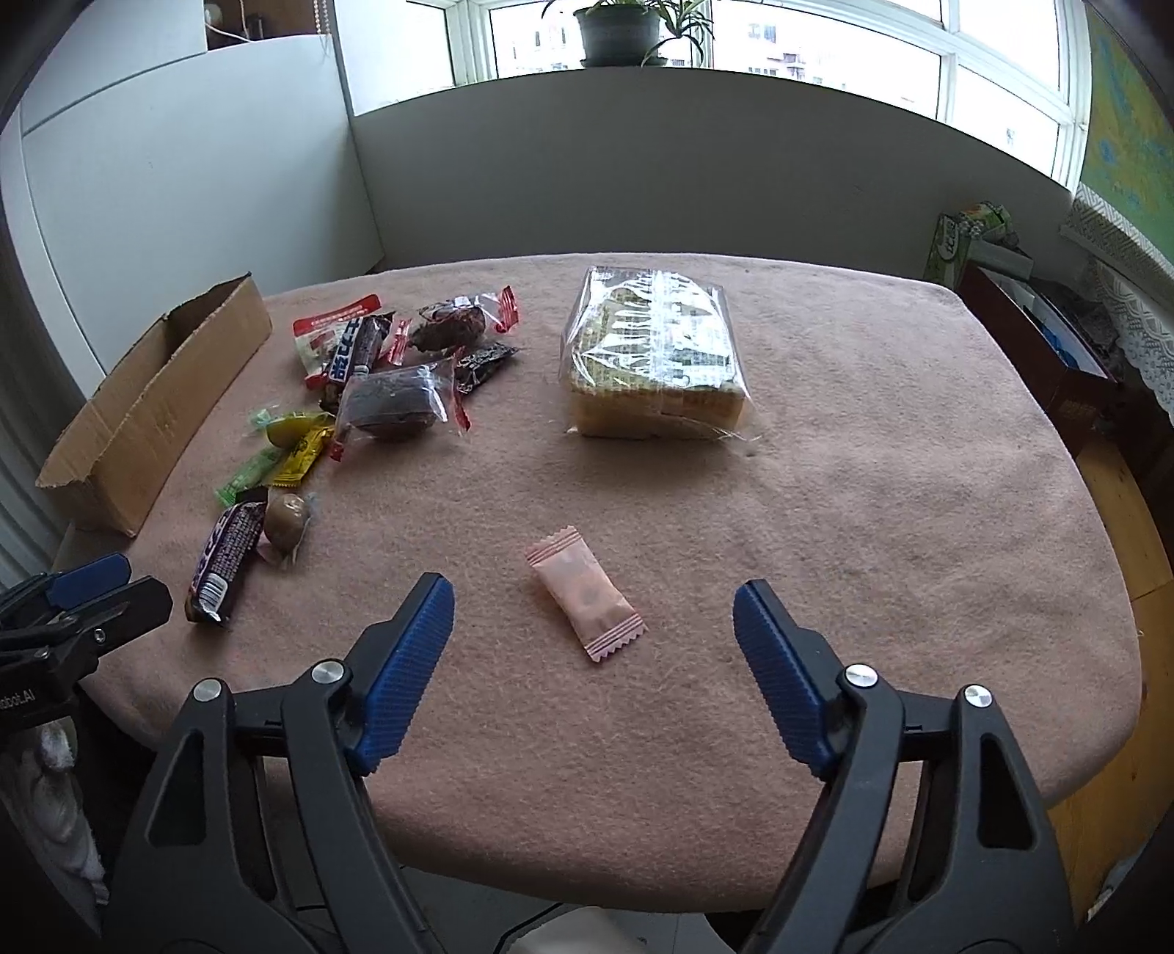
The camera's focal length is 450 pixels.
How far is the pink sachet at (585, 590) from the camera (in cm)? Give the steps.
Real span ≈ 2.0 cm
Endpoints: (560, 608), (608, 576)
Span in the image = √((608 - 560)² + (608 - 576)²) = 58 px
Depth = focal length × real span / span in the image = 450 × 2.0 / 58 = 15.5 cm
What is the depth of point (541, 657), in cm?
14.1
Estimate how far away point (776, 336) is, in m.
0.259
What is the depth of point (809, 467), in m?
0.186
